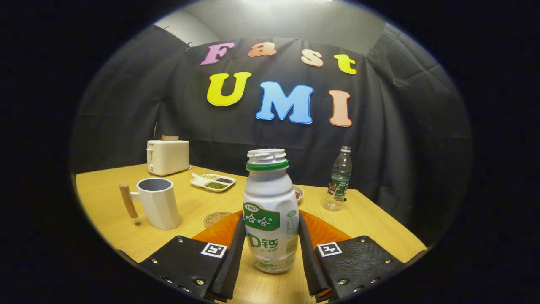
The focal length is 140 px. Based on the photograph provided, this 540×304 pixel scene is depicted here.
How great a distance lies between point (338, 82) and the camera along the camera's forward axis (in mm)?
673

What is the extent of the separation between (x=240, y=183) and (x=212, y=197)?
17.5cm

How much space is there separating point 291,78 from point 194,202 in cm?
84.2

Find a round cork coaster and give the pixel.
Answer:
(215, 219)

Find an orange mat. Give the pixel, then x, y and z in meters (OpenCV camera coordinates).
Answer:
[324, 232], at (0.042, 0.070, 0.092)

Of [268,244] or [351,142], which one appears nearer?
[268,244]

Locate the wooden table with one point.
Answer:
[105,198]

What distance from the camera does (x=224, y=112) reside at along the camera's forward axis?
0.760m

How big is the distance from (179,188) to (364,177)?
37.25 inches

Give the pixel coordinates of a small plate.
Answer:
(298, 194)

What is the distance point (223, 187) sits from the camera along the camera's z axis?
438 mm

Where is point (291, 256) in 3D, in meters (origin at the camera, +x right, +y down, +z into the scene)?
(0.020, 0.126, 0.116)

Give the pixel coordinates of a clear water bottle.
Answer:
(339, 179)

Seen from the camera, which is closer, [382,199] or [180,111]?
[382,199]

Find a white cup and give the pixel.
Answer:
(158, 202)

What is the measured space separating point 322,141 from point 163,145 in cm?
79.5

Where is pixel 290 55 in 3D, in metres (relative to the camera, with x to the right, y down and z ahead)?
(0.115, -0.774, 0.663)

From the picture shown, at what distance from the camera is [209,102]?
2.497 feet

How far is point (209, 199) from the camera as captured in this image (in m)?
0.360

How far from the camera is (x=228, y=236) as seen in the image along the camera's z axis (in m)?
0.087

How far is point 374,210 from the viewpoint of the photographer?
13.74 inches

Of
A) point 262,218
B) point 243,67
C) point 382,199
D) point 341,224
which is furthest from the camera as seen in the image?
point 243,67

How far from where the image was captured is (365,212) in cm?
34.0
